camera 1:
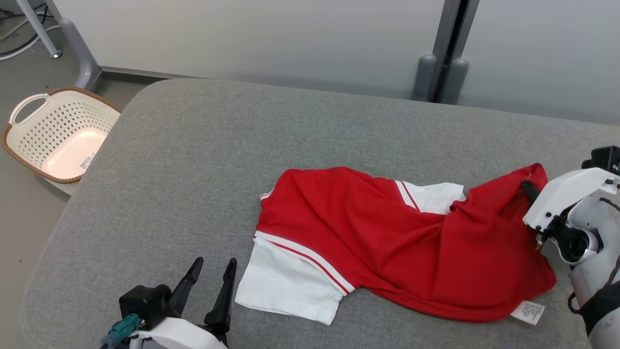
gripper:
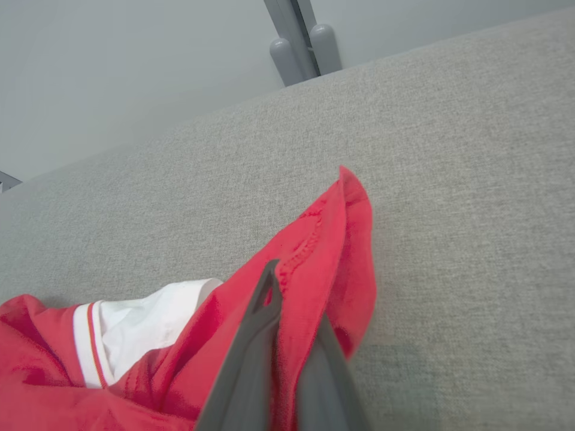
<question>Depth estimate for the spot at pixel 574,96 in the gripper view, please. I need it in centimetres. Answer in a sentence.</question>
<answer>It's 16.3 centimeters away.</answer>
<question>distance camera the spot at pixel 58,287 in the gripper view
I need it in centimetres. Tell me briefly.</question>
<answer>24.0 centimeters from the camera.</answer>
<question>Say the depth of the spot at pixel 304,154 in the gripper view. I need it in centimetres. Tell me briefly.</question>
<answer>21.1 centimeters from the camera.</answer>
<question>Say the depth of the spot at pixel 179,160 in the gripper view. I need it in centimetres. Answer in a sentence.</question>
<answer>It's about 26.8 centimeters away.</answer>
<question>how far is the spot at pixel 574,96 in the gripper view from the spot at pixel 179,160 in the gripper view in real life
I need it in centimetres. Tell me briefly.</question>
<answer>27.5 centimeters or so.</answer>
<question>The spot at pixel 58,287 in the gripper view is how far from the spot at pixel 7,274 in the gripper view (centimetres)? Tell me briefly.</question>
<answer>Somewhere around 10.5 centimeters.</answer>
